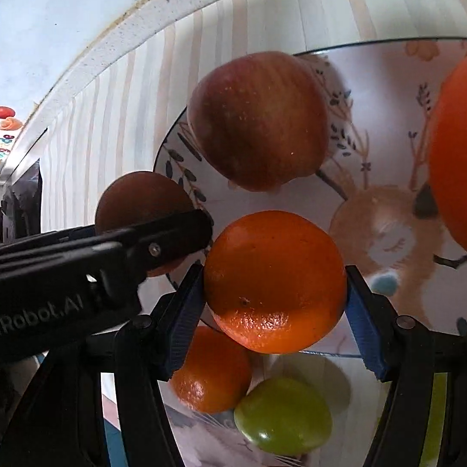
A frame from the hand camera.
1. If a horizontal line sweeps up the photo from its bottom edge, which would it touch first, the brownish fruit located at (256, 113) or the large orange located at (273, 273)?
The large orange
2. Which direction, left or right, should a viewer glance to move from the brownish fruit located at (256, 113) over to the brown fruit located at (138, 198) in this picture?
Left
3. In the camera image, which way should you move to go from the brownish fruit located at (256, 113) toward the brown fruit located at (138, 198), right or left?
Left
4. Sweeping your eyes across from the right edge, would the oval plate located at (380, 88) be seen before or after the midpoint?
Before
